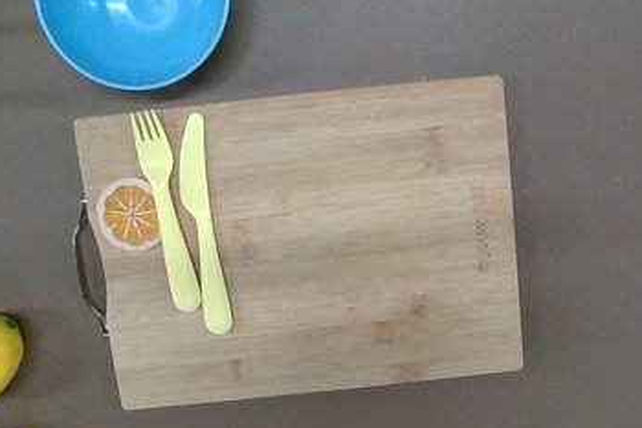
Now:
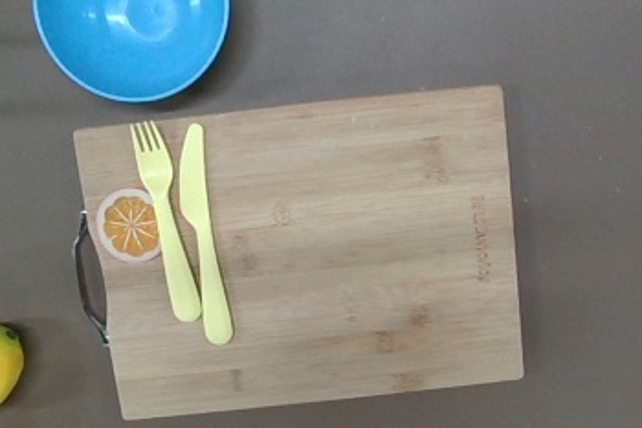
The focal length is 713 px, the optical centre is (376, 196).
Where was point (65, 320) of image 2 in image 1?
[64, 310]
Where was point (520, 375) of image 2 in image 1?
[519, 366]
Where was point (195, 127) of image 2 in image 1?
[195, 116]
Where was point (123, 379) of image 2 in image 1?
[123, 369]
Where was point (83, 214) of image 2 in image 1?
[83, 203]
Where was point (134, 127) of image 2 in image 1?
[135, 116]
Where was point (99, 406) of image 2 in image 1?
[99, 396]
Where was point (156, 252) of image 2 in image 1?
[156, 242]
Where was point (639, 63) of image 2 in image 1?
[639, 54]
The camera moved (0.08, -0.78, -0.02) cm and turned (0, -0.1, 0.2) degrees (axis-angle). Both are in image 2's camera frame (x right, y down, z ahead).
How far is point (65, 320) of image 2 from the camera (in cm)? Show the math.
Same point in image 1: (64, 310)
Lens distortion: small
Corrected for the turn = (64, 310) rotated by (0, 0.1, -0.2) degrees = (66, 311)
Shift in y = 311 - 320 = -9 px, too small to triangulate
Depth ≈ 57.4 cm
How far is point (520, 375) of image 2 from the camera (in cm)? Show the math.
Same point in image 1: (519, 366)
Lens distortion: small
Corrected for the turn = (519, 366) rotated by (0, 0.1, -0.2) degrees = (521, 366)
Shift in y = 366 - 375 = -9 px, too small to triangulate
Depth ≈ 57.8 cm
